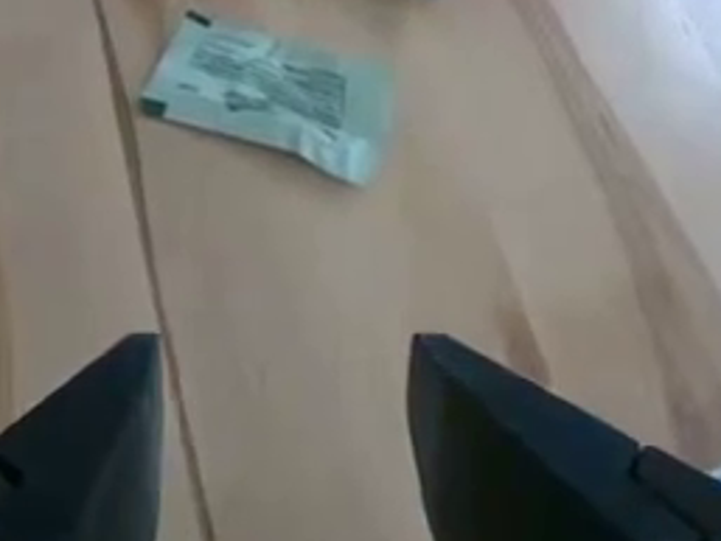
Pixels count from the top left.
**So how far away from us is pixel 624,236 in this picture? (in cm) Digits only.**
24.4

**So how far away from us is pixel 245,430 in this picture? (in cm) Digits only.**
19.4

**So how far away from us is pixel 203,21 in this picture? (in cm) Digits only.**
22.9

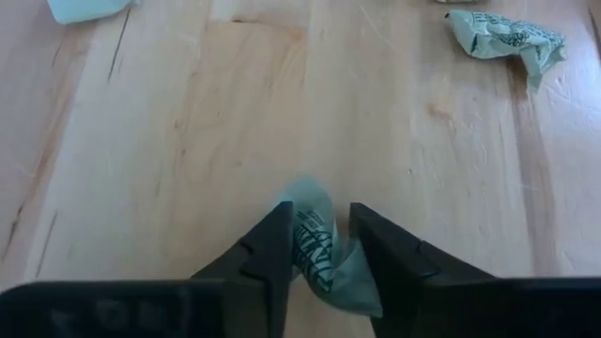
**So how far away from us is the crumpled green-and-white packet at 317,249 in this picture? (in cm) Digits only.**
8.8

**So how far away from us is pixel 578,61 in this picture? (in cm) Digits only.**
13.4

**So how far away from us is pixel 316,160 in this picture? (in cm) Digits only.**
11.6

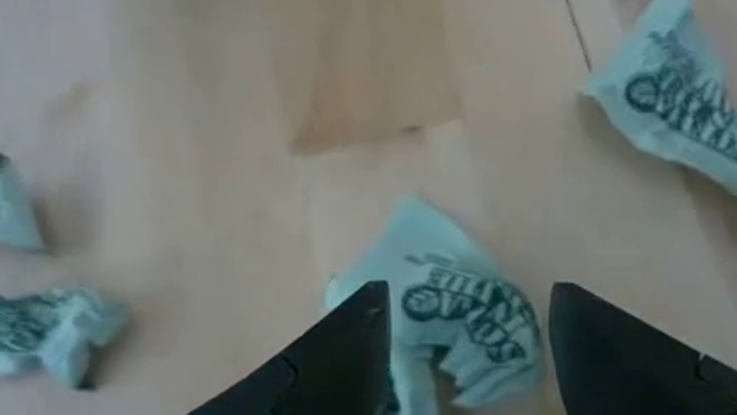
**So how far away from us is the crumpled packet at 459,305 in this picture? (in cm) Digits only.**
11.6

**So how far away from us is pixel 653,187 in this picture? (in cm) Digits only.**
12.6

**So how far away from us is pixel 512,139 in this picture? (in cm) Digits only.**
13.5

